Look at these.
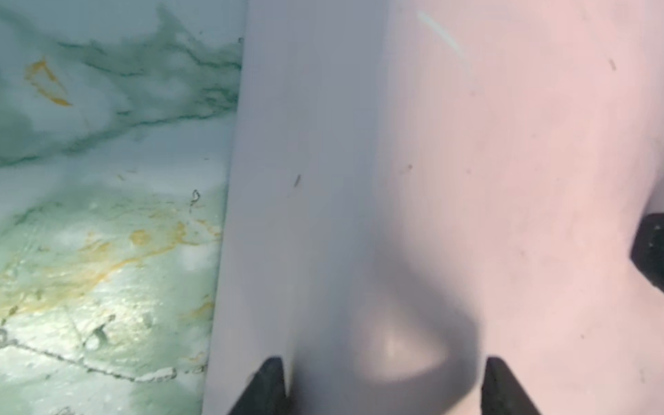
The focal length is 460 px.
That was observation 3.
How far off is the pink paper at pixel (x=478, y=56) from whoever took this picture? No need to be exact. Approximately 3 inches.
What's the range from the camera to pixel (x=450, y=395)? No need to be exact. Approximately 4 inches.
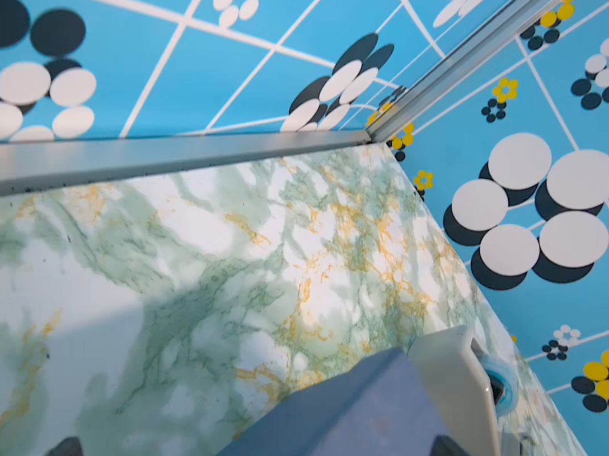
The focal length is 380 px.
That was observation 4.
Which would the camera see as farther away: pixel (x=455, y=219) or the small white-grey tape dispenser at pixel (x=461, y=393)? Pixel (x=455, y=219).
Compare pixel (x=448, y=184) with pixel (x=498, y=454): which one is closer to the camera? Pixel (x=498, y=454).
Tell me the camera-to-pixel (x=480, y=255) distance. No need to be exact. Approximately 26 inches.
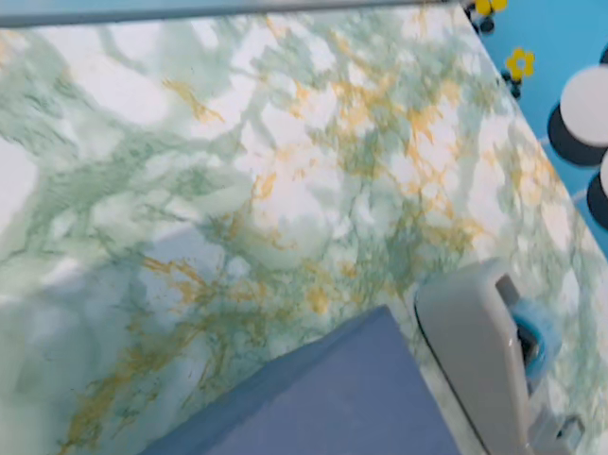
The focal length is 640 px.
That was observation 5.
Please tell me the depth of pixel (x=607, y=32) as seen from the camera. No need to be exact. Approximately 25 inches.
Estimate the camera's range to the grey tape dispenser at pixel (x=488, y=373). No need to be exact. Approximately 16 inches.
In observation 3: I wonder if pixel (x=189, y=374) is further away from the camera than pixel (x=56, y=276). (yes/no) Yes.
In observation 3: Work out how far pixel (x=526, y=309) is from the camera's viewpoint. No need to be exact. Approximately 4 inches.
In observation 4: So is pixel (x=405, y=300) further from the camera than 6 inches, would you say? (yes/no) Yes.
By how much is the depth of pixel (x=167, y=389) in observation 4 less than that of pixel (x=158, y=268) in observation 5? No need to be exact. 5 inches.
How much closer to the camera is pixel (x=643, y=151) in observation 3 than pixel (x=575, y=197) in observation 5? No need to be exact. 24 inches.
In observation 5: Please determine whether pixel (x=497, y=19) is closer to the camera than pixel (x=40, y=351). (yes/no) No.
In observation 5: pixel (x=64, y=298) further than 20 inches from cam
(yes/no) No.
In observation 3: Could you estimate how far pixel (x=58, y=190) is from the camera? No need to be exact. Approximately 5 inches.
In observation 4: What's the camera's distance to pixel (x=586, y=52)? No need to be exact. Approximately 22 inches.
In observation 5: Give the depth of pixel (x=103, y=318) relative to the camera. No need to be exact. Approximately 11 inches.
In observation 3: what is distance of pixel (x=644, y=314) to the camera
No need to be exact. Approximately 5 inches.
